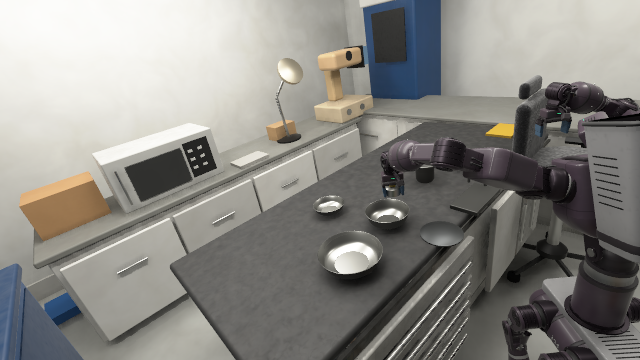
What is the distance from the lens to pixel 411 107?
130.65 inches

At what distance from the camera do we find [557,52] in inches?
118.16

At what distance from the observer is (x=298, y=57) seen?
13.988 ft

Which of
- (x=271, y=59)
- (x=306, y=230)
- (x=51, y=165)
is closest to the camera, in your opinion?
(x=306, y=230)

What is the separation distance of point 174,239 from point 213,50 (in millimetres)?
2255

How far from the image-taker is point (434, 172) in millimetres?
1967

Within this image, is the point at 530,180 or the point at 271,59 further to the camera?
the point at 271,59

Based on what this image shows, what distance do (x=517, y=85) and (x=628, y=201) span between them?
3.058m

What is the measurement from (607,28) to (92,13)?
14.965 feet

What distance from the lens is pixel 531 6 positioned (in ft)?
9.852

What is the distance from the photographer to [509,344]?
1552 mm

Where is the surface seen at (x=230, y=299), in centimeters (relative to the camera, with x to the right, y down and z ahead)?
(-37.5, 50.0, 127.9)

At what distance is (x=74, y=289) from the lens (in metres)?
1.971

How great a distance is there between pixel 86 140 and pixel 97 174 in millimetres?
342

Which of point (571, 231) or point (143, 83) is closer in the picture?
point (571, 231)

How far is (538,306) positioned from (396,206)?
0.746m

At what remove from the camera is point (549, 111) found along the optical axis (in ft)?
4.194

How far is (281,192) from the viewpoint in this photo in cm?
291.3

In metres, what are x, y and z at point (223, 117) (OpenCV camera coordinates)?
(-1.181, -0.765, 3.740)

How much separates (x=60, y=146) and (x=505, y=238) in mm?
3691

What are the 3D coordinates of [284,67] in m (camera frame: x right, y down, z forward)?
(-0.326, -1.033, 2.808)

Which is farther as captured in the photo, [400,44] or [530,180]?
[400,44]

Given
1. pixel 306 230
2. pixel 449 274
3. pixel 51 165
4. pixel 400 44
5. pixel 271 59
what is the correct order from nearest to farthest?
pixel 449 274, pixel 306 230, pixel 51 165, pixel 400 44, pixel 271 59
